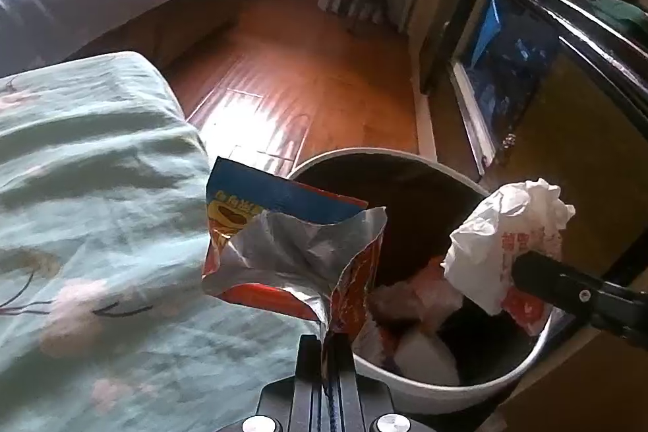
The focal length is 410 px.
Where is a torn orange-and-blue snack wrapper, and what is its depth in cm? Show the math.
Location: (289, 247)
Edge pixels: (208, 224), (373, 275)
Span in pixels = √((373 − 208)² + (275 − 224)²) = 173 px
Real span ≈ 5.1 cm
Depth = focal length × real span / span in pixels = 410 × 5.1 / 173 = 12.1 cm
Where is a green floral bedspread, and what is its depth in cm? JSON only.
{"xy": [66, 334], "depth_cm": 13.6}
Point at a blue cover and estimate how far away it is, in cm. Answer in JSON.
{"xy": [14, 3], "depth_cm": 39.5}
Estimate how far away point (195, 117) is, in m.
1.07
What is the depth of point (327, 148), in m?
1.13
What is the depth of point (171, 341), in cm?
14.8
